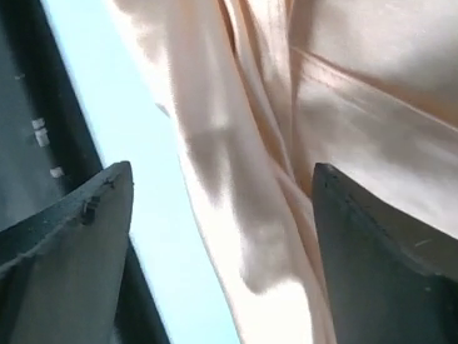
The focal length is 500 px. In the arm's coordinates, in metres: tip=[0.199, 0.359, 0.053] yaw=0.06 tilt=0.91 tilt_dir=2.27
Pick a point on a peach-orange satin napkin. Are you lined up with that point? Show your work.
Peach-orange satin napkin: pixel (386, 5)
Where the gripper would land if it went straight down: (257, 151)
Gap right in the picture ≈ 0.033 m
Gap up in the picture ≈ 0.048 m
Picture right, in the arm's axes = (cos(yaw), sin(yaw)) = (cos(0.06), sin(0.06)) = (0.998, 0.060)
Picture up, in the arm's axes = (-sin(yaw), cos(yaw)) = (-0.060, 0.998)
Move = gap right × picture right + gap up × picture up = 0.033 × (0.998, 0.060) + 0.048 × (-0.060, 0.998) = (0.030, 0.050) m
Target = tip + move = (0.199, 0.359) + (0.030, 0.050) = (0.229, 0.409) m
Length of the move = √(0.030² + 0.050²) = 0.058 m
Lined up (within 0.02 m)? 0.058 ≥ 0.02, so no
